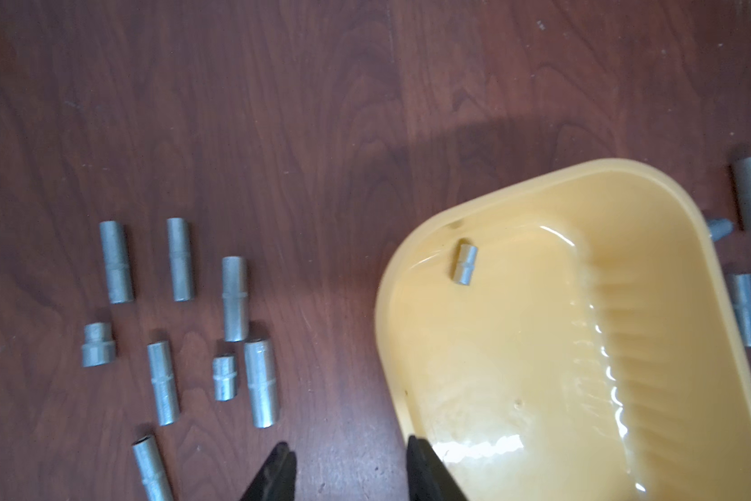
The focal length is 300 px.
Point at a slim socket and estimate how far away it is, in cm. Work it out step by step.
Position in the image: (158, 349)
Edges: (157, 342), (170, 423)
Span in the image = √((170 − 157)² + (423 − 342)²) = 82 px
True span ≈ 4.7 cm
Depth = focal length × true span ÷ span in the image = 300 × 4.7 ÷ 82 = 17.2 cm
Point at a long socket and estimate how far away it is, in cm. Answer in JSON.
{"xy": [257, 349], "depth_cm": 18.3}
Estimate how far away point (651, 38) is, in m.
0.214
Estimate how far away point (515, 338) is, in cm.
20.3
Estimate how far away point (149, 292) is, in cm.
19.4
